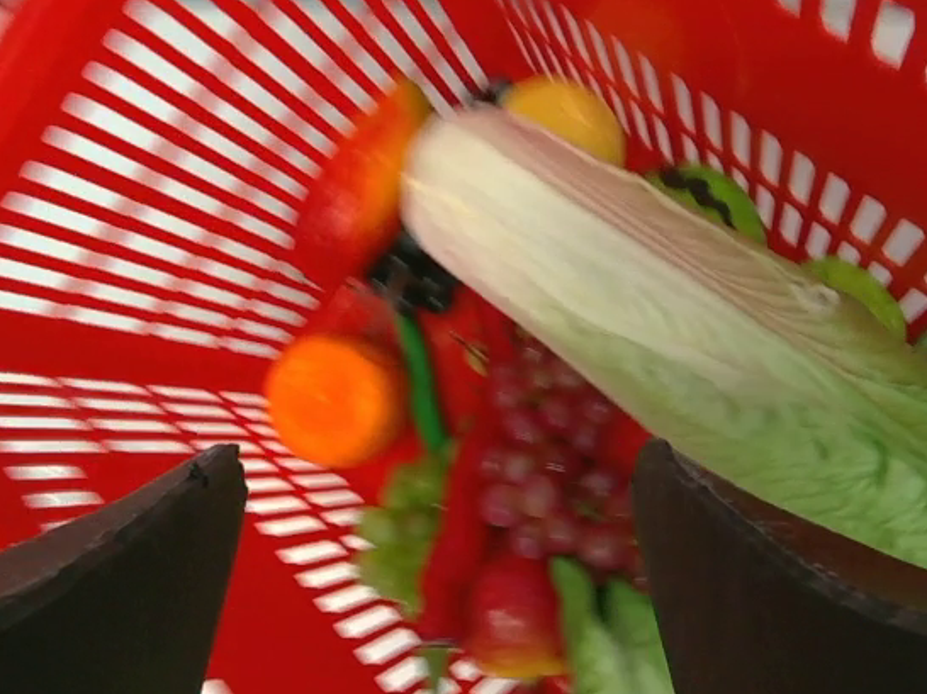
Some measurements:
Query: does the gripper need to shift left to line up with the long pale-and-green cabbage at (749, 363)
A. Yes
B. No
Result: B.
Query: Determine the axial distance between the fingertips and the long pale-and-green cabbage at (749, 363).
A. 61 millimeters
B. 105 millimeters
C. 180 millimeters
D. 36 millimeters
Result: A.
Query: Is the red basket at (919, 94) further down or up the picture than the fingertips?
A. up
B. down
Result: A.
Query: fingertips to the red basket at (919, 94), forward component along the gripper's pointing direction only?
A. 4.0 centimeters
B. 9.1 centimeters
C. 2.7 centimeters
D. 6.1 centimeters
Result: B.
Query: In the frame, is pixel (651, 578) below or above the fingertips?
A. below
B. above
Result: A.
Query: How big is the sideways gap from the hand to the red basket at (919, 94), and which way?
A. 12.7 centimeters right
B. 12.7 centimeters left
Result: A.
